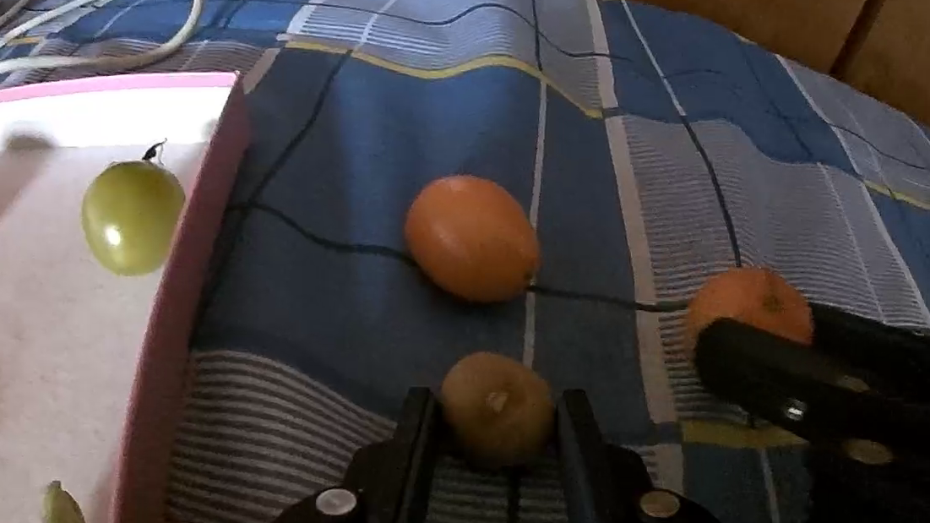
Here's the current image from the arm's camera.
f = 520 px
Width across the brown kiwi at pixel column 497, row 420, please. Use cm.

2.6 cm

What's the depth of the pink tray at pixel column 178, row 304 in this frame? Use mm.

111 mm

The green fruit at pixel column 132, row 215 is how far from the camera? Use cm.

11.5 cm

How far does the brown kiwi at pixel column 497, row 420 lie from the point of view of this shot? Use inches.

4.4 in

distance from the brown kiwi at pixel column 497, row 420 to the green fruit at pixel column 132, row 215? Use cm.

10.9 cm

